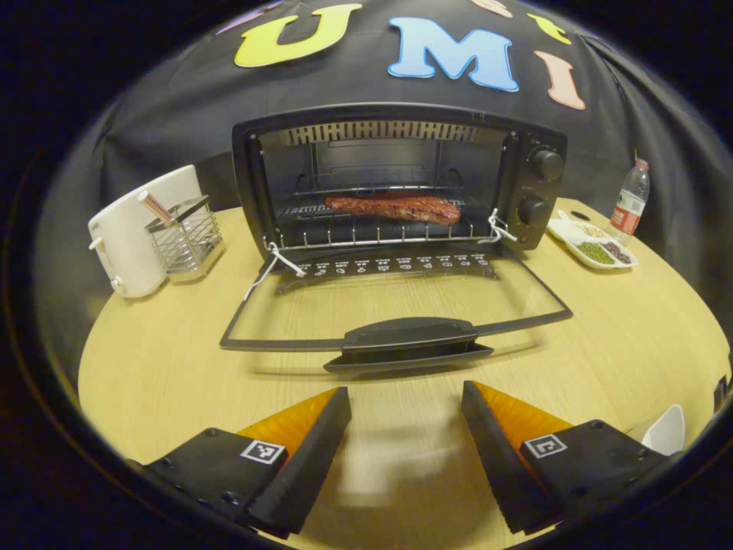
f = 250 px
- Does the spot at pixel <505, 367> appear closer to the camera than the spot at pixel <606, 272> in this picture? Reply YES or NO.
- YES
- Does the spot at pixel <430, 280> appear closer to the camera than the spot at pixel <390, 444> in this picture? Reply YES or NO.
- NO
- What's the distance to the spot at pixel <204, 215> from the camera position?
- Seen from the camera, the spot at pixel <204, 215> lies at a depth of 30.7cm.
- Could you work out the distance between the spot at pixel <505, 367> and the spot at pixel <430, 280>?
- Measured in 3D, the distance from the spot at pixel <505, 367> to the spot at pixel <430, 280> is 12.8cm.
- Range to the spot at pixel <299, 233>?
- Relative to the camera, the spot at pixel <299, 233> sits at a depth of 28.2cm.
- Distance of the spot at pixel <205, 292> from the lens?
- Relative to the camera, the spot at pixel <205, 292> sits at a depth of 28.1cm.
